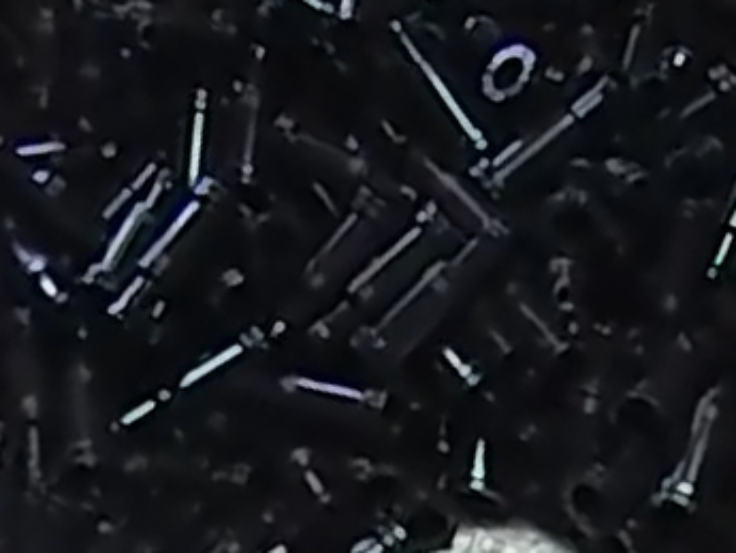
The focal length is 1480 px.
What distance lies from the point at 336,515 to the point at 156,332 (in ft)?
0.302

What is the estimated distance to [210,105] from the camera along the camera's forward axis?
2.025ft

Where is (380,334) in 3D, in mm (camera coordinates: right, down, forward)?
(5, 21, 534)

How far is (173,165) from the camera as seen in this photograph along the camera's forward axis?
0.608m

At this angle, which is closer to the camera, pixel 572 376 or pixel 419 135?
pixel 572 376

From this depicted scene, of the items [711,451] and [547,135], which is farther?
[547,135]

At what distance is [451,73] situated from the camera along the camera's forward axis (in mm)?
575

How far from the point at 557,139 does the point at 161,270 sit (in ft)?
0.514

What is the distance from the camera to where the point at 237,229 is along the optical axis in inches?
22.01

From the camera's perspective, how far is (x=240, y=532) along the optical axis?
1.772ft

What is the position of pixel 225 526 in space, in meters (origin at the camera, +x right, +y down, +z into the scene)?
(-0.050, 0.088, 0.537)

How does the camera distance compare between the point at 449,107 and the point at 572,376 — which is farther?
the point at 449,107

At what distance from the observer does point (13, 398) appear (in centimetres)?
54.2

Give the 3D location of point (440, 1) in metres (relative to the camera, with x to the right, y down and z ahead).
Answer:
(0.030, -0.115, 0.614)

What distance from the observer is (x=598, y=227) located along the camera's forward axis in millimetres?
543

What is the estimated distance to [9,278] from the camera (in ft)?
1.852

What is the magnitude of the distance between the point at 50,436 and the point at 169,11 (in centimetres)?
19.8

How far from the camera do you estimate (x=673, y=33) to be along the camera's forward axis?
61.5 cm

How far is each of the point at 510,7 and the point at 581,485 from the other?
0.211m

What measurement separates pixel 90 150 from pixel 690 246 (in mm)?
247
